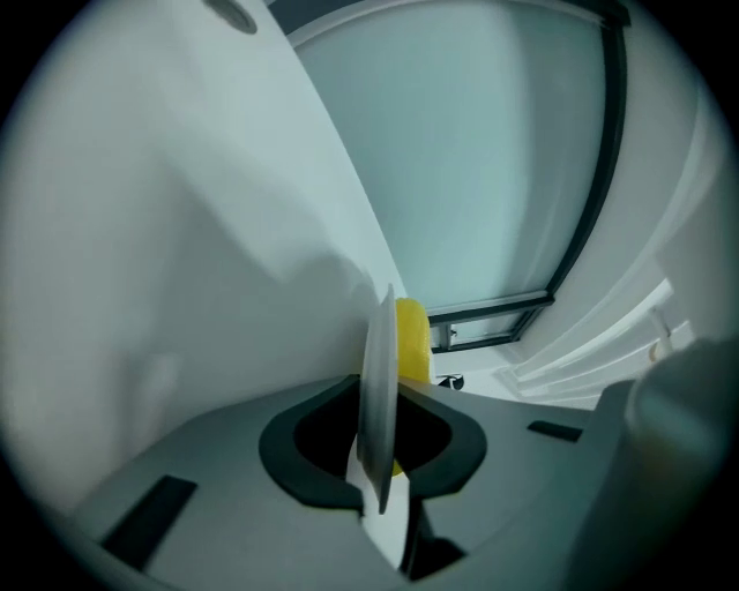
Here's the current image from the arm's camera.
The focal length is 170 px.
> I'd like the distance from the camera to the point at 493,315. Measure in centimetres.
The range from the camera to the point at 493,315 is 104.6 cm.
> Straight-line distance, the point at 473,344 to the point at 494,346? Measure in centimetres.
The vector from the point at 473,344 to the point at 494,346 has a length of 24.0 cm.
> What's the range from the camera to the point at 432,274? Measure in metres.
The point at 432,274 is at a depth of 0.897 m.
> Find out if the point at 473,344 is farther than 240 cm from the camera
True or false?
False
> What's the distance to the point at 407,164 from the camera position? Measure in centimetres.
Along the camera's viewing axis, the point at 407,164 is 46.7 cm out.
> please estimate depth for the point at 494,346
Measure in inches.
The distance between the lens and the point at 494,346 is 63.6 in.
